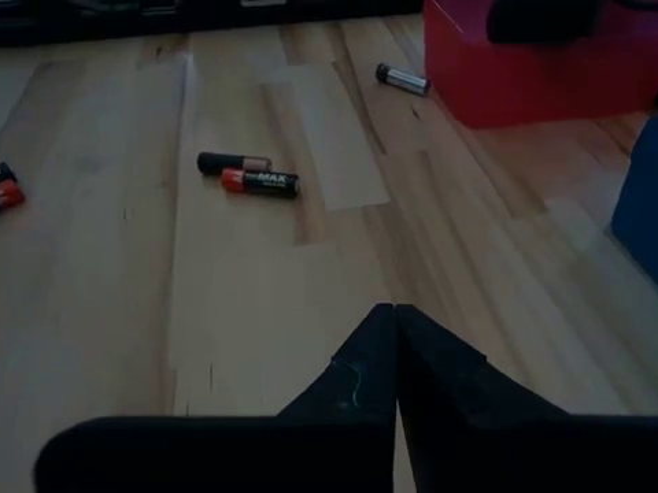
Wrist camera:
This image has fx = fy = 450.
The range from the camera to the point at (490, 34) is 283 millimeters.
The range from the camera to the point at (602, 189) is 284 millimeters.
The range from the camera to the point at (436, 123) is 343 millimeters.
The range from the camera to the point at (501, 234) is 259 millimeters.
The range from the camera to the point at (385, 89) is 383 millimeters.
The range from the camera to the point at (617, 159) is 305 millimeters.
